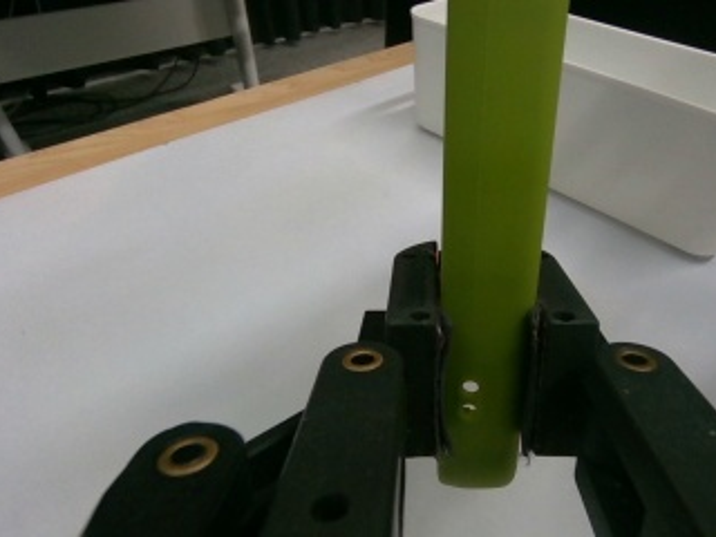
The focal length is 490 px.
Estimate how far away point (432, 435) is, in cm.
8.7
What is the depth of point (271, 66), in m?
2.100
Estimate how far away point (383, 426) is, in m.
0.060
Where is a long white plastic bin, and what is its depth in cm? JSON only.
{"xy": [688, 121], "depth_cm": 27.1}
